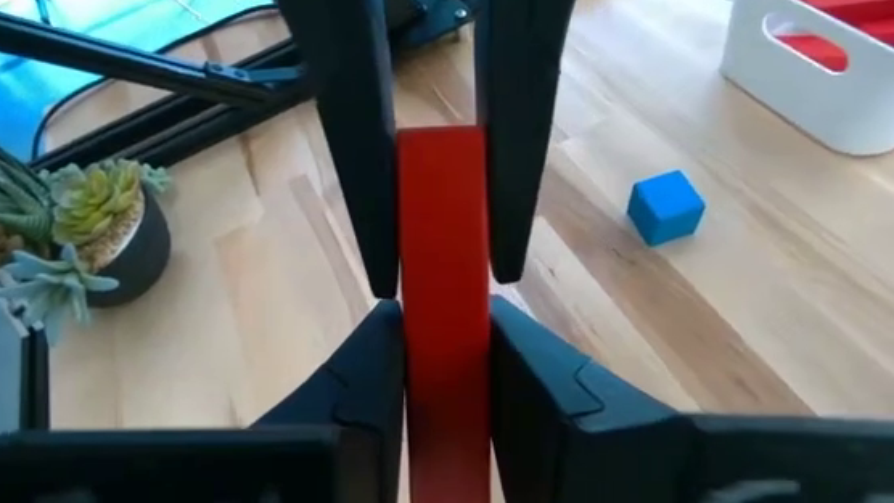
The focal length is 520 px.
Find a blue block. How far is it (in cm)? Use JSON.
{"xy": [664, 204], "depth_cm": 30.8}
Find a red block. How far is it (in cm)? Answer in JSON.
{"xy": [442, 212], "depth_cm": 8.7}
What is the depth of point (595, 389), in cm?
6.7
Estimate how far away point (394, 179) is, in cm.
8.9
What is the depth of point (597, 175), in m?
0.366
